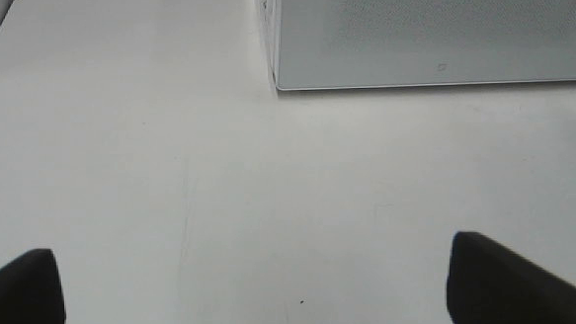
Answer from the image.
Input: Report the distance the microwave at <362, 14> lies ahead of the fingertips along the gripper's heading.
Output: approximately 0.377 meters
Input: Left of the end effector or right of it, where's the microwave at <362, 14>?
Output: right
